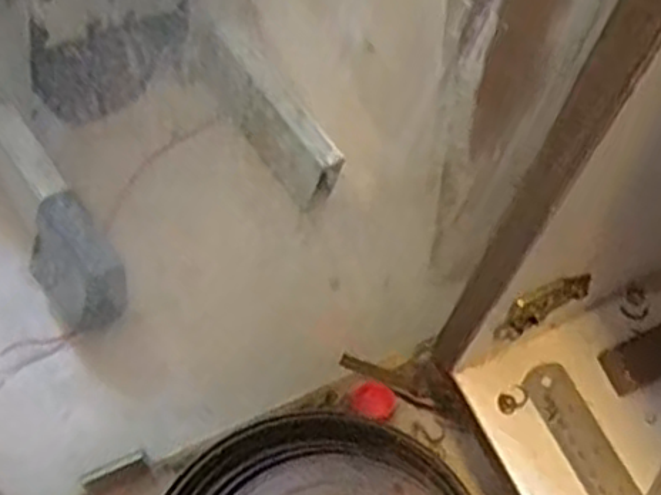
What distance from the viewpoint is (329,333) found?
74.2 centimetres

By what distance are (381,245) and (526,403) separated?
24.9 cm

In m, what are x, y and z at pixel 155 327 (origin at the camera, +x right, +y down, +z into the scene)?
(-0.135, 0.062, 0.724)

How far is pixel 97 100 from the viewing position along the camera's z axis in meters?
0.76

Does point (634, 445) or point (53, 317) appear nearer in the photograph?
point (634, 445)

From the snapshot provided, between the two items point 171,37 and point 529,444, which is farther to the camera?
point 171,37

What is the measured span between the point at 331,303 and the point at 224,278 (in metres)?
0.09

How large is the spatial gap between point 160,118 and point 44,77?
0.11 m

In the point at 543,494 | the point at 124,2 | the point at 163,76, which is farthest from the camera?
the point at 163,76

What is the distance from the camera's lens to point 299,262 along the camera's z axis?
748mm

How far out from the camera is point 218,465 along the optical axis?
62.1 centimetres

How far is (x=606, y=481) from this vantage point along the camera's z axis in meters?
0.52

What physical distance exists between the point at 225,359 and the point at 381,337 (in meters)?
0.12

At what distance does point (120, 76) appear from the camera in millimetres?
763

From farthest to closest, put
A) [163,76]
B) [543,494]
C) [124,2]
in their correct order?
1. [163,76]
2. [124,2]
3. [543,494]

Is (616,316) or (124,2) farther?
(124,2)

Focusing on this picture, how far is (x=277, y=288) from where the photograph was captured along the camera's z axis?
2.429 ft

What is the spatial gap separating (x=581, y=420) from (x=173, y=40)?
451 millimetres

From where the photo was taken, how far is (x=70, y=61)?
71.8 cm

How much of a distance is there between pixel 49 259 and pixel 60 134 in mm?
138

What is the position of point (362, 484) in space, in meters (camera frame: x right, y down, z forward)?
(0.021, 0.159, 0.627)

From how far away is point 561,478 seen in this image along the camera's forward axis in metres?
0.52

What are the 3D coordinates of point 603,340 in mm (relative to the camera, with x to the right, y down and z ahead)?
(162, 56, 557)
